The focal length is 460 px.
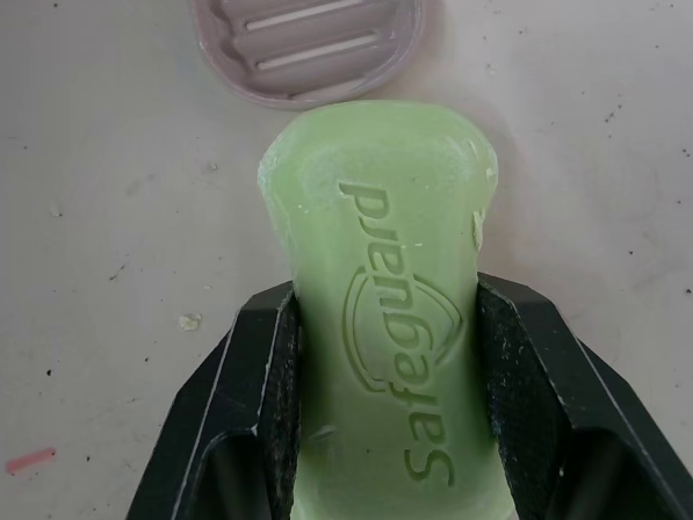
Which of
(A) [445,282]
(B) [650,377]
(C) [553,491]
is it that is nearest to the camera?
(C) [553,491]

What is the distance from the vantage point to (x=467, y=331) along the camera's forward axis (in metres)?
0.084

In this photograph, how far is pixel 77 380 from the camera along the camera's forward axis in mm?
107

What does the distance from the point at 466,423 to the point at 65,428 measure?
0.305 feet

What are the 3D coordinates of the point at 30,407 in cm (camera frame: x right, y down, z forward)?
(-7.6, 3.6, 10.6)

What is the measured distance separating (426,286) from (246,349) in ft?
0.113

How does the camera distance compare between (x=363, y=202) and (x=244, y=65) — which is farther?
(x=244, y=65)

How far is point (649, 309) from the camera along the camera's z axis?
11.3cm

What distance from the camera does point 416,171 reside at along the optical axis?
8.8 centimetres

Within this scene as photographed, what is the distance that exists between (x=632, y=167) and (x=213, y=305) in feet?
0.374

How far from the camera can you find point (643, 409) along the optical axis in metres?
0.060

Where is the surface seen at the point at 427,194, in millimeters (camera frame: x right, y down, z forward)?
(16, -13, 87)

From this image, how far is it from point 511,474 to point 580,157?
0.085 metres

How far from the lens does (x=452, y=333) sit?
8.2cm

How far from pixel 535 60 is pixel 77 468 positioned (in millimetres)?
156

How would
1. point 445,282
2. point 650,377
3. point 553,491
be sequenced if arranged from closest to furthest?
point 553,491 → point 445,282 → point 650,377

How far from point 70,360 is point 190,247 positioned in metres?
0.040

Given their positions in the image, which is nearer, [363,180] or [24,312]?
[363,180]

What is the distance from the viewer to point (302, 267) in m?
0.089

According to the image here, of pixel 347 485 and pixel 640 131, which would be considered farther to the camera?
pixel 640 131

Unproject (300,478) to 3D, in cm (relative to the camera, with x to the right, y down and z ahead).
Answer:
(-0.8, 3.9, 8.0)

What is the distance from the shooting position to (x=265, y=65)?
11.9 centimetres

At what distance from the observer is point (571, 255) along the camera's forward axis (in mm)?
112
